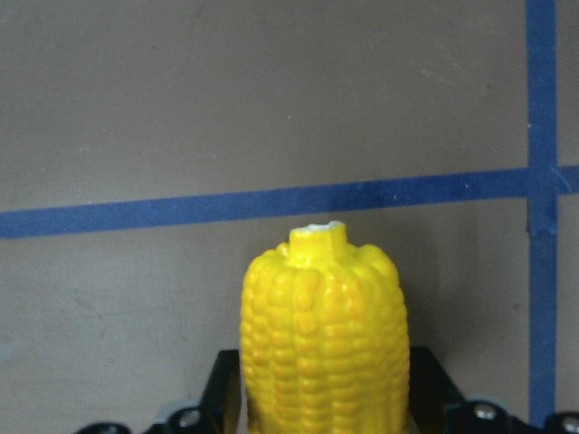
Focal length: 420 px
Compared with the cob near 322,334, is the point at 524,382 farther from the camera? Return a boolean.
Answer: True
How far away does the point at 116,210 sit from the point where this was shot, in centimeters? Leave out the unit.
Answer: 15.2
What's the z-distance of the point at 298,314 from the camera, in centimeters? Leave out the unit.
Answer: 11.2
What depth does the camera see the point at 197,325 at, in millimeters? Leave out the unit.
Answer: 157
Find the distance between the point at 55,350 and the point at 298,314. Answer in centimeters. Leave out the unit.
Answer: 10.7
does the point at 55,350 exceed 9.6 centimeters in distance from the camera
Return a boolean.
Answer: True
